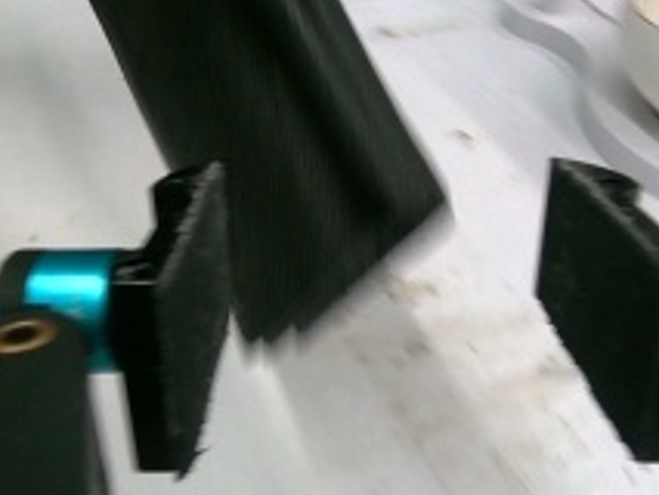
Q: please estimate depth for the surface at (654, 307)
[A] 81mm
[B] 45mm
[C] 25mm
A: [A] 81mm
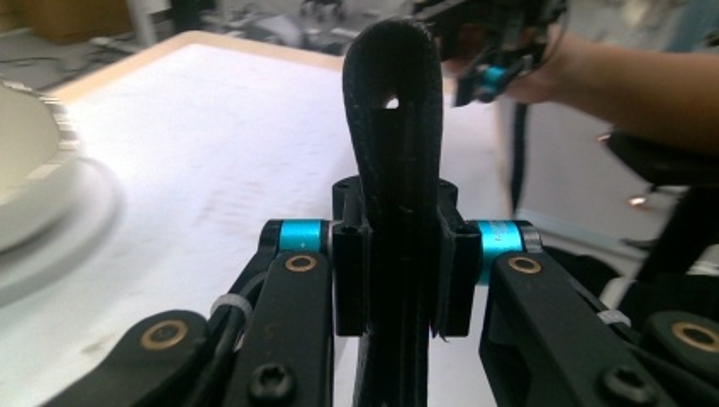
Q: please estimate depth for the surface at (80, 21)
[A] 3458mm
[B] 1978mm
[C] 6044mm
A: [B] 1978mm
